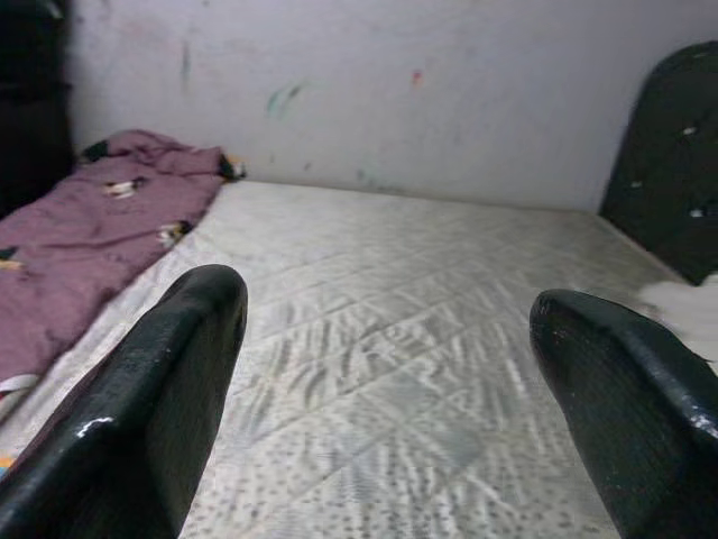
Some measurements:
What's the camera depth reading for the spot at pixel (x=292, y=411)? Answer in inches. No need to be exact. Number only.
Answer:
26
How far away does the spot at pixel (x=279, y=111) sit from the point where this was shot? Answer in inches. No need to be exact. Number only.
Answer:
58
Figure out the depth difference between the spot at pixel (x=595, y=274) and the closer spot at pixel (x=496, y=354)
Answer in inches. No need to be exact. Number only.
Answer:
13
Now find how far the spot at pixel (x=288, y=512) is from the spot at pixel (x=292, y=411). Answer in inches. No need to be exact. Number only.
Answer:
6
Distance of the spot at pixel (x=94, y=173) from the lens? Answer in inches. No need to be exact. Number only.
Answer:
52
